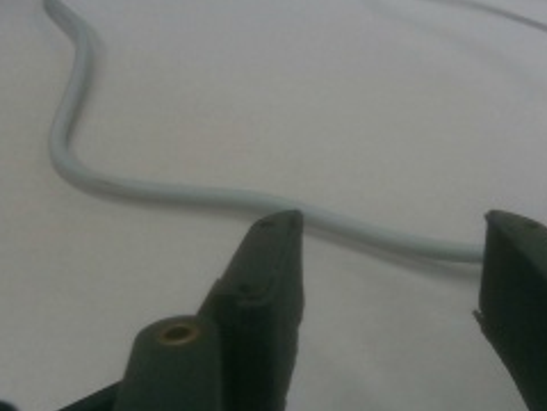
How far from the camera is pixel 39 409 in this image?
0.163 meters

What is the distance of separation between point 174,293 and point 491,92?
0.585 ft

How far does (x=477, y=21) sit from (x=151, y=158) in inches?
7.95

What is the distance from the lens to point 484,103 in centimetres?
23.3

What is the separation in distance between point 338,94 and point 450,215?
0.092 metres

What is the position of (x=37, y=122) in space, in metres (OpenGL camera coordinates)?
(-0.113, 0.040, -0.261)

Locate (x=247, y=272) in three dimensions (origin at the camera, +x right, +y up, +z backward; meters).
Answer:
(-0.004, -0.011, -0.081)

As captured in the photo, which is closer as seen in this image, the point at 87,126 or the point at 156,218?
the point at 156,218

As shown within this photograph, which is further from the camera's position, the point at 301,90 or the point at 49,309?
the point at 301,90

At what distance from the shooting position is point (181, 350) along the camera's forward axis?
0.225ft

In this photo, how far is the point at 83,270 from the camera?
0.198 m

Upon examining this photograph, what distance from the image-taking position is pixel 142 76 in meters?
0.278

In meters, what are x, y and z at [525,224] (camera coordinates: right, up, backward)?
(0.047, -0.004, -0.087)

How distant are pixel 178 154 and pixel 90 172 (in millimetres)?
38

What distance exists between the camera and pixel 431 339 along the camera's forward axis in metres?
0.160

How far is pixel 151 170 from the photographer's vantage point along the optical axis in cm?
23.0

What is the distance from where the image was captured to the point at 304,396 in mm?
155

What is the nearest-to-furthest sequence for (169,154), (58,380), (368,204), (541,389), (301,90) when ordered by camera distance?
(541,389), (58,380), (368,204), (169,154), (301,90)

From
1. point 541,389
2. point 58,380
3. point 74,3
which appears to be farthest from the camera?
point 74,3

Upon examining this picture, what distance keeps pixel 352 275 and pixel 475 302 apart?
0.045 metres

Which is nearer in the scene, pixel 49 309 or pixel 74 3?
pixel 49 309

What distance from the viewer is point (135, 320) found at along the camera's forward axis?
0.181m

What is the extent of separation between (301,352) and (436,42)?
196 millimetres
